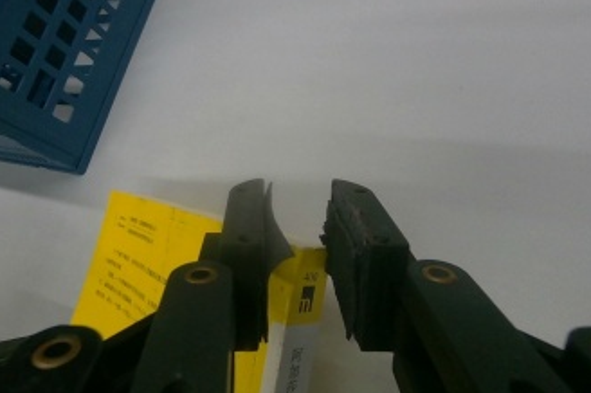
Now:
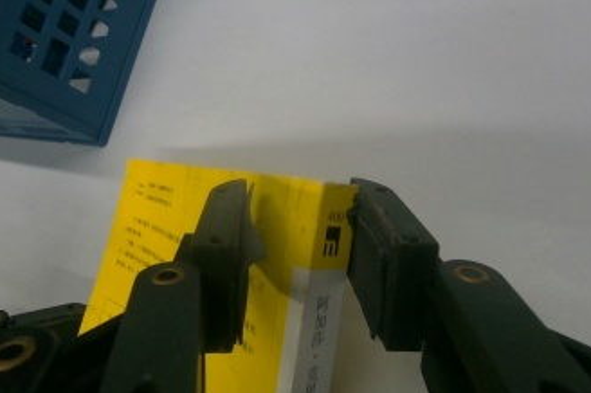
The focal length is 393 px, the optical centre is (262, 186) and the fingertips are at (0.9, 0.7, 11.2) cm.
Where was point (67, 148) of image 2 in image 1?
[42, 173]
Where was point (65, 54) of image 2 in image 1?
[51, 86]
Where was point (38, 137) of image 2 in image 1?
[11, 160]
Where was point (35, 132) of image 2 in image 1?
[9, 156]
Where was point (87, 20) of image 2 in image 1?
[73, 53]
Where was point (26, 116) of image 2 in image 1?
[5, 142]
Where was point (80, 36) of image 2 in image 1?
[65, 69]
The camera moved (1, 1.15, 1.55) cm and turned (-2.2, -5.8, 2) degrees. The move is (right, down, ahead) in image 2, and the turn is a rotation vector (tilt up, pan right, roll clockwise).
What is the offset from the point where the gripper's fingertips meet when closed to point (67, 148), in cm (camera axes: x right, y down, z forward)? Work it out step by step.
Match in image 1: (42, 173)
Lens distortion: small
Without the rotation = (42, 173) rotated by (2.2, 5.8, -2) degrees = (91, 166)
Disparity in x = 91 - 67 = 24 px
Pixels from centre = 91 - 262 = -171 px
Depth = (focal length × move right - pixels from centre × move ahead) / disparity = (393 × 1 - (-171) × 1.55) / 24 = (393 - (-265.05)) / 24 = 658.05 / 24 = 27.4 cm
Right of the camera = (x - centre x) × depth / focal length = (67 - 262) × 27.4 / 393 = -13.6 cm
Down from the camera = (y - centre y) × depth / focal length = (148 - 186) × 27.4 / 393 = -2.6 cm
Offset = (right, down, depth) - fingertips = (-13.6, -2.6, 27.4) - (0.9, 0.7, 11.2) = (-14.5, -3.3, 16.2) cm
Between the fingers? no
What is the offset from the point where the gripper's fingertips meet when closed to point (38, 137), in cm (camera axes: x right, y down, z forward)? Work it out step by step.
Match in image 1: (11, 160)
Lens distortion: small
Without the rotation = (11, 160) rotated by (2.2, 5.8, -2) degrees = (62, 154)
Disparity in x = 62 - 38 = 24 px
Pixels from centre = 62 - 262 = -200 px
Depth = (focal length × move right - pixels from centre × move ahead) / disparity = (393 × 1 - (-200) × 1.55) / 24 = (393 - (-310)) / 24 = 703 / 24 = 29.3 cm
Right of the camera = (x - centre x) × depth / focal length = (38 - 262) × 29.3 / 393 = -16.7 cm
Down from the camera = (y - centre y) × depth / focal length = (137 - 186) × 29.3 / 393 = -3.7 cm
Offset = (right, down, depth) - fingertips = (-16.7, -3.7, 29.3) - (0.9, 0.7, 11.2) = (-17.6, -4.4, 18.1) cm
Between the fingers? no
